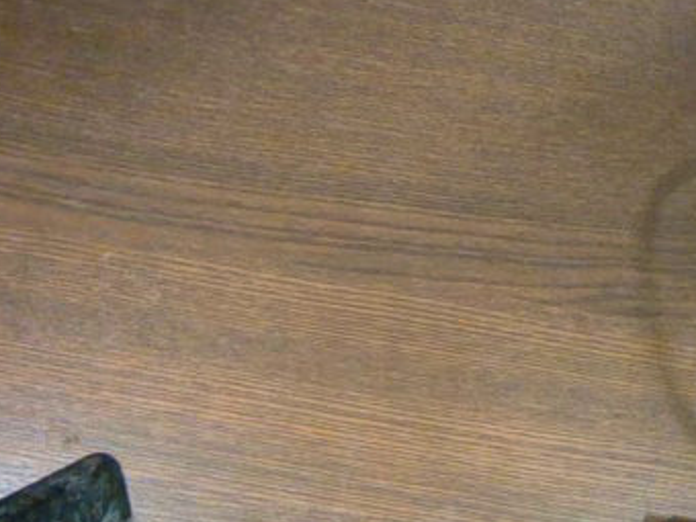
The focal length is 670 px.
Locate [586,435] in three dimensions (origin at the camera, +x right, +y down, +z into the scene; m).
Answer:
(0.103, 0.076, 0.276)

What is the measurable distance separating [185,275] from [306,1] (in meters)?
0.137

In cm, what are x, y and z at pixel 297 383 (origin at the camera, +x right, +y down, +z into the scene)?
(-2.0, 5.3, 29.5)

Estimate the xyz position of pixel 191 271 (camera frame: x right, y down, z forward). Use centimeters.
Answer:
(-6.7, 0.5, 30.6)

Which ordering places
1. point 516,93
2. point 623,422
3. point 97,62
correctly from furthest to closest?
point 97,62 > point 516,93 > point 623,422

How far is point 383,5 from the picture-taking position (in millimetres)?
310

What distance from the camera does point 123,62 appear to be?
0.322 m

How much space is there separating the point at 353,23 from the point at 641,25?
0.135 m

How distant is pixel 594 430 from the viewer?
0.904 feet

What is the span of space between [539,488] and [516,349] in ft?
0.198

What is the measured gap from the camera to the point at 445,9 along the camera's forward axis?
30.6cm

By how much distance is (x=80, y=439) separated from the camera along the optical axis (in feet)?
0.998

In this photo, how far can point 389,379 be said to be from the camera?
11.41 inches

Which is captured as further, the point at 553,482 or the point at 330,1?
the point at 330,1

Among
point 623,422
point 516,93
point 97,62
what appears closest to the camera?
point 623,422

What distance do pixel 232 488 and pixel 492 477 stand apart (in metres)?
0.111

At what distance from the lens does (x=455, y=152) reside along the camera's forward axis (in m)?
0.297

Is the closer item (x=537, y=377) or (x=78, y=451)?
(x=537, y=377)

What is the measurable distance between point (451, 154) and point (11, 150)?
0.196 meters

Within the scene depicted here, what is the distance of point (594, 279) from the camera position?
283 mm

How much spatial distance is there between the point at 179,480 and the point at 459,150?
0.187 metres

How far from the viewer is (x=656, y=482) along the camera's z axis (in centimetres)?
27.0
